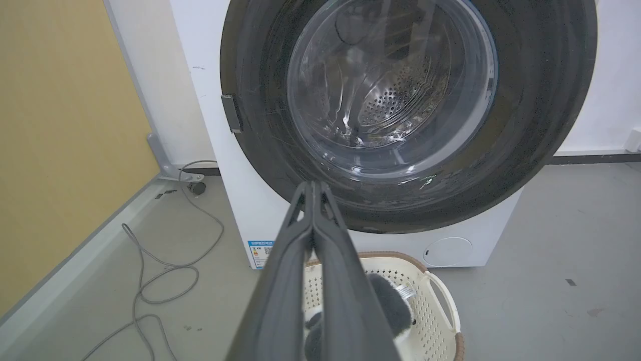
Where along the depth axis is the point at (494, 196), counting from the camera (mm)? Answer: Approx. 378 mm
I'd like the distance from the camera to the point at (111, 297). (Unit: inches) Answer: Approx. 26.1 in
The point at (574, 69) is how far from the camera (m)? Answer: Approx. 0.275 m
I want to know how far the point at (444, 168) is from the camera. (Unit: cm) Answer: Approx. 40.6 cm
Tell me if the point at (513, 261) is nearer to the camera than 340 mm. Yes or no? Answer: No
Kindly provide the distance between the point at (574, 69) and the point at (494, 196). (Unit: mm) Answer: Approx. 194 mm
